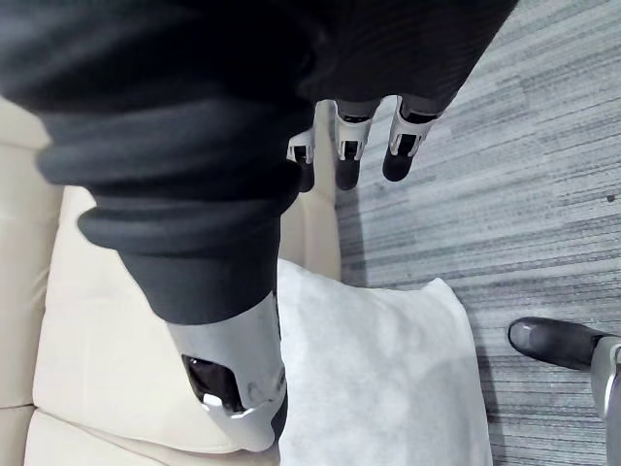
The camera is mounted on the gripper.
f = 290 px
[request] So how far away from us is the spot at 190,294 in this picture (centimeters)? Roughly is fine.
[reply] 6 cm
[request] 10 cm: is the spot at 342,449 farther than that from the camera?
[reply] Yes
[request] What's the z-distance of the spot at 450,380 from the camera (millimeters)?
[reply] 458 mm
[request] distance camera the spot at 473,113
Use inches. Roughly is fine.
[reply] 25 in
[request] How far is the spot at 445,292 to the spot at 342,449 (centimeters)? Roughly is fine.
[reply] 38 cm
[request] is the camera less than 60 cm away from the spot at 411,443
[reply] Yes
